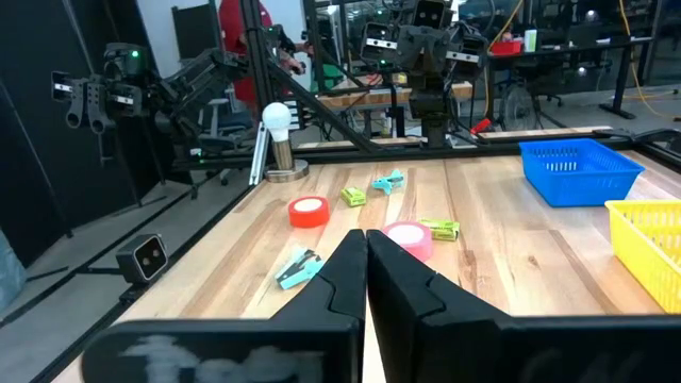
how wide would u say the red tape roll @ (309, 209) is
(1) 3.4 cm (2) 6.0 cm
2
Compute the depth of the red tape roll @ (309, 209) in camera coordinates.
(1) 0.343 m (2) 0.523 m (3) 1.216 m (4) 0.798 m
2
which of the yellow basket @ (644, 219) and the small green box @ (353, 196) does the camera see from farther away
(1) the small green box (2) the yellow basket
1
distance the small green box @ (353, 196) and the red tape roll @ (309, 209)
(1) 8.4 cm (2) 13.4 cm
1
